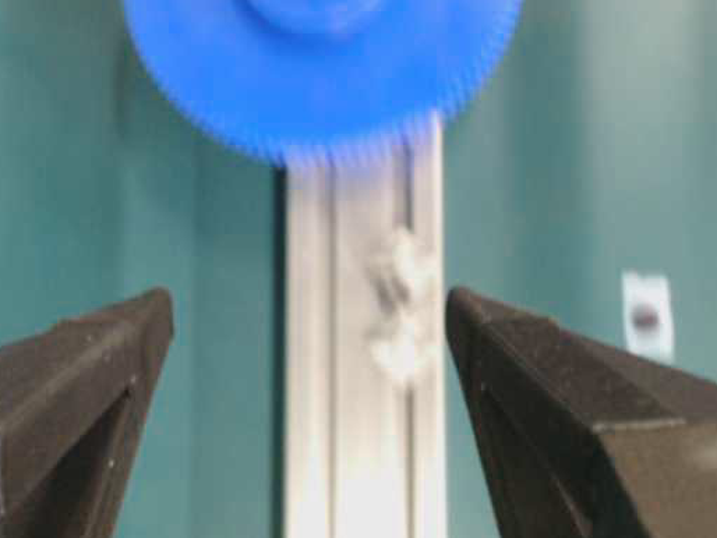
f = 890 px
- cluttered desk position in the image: no cluttered desk in this image
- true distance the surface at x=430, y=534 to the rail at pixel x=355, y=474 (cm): 3.6
